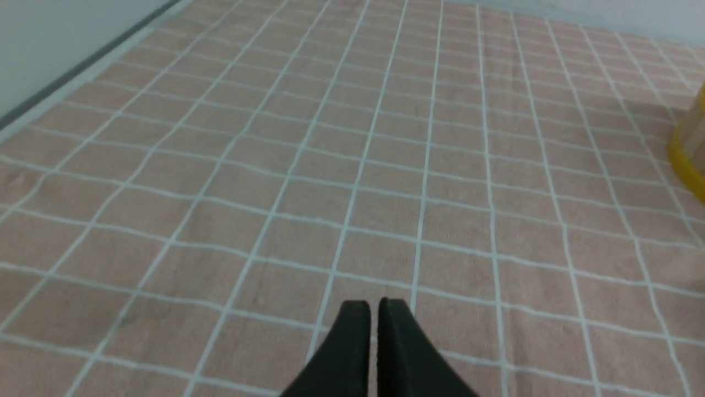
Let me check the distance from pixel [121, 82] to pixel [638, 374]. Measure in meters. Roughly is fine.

0.42m.

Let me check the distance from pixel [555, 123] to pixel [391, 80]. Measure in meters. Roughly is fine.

0.16m.

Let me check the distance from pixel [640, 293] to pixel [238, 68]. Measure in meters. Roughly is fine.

0.36m.

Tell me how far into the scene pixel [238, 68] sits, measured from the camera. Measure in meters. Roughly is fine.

0.46m.

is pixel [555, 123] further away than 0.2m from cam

Yep.

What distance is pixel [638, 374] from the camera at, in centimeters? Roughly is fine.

26cm.

